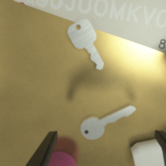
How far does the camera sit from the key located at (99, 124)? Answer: Around 14.9 cm
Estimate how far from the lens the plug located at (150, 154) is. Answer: Around 14.1 cm
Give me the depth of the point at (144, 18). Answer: Around 13.1 cm
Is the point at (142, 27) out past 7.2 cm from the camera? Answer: Yes
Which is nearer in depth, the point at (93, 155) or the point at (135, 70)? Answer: The point at (135, 70)
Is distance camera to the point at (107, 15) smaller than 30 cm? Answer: Yes
